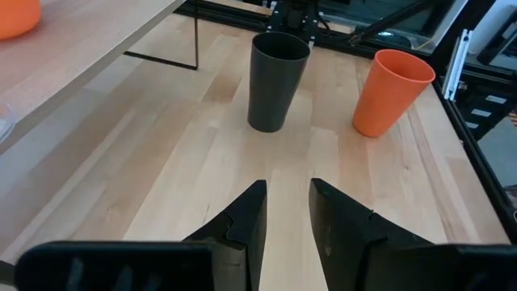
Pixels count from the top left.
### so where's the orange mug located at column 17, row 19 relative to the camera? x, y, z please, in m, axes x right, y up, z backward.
[-0.205, 0.108, -0.219]

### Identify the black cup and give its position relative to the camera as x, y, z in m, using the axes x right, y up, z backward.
[0.029, 0.138, -0.374]

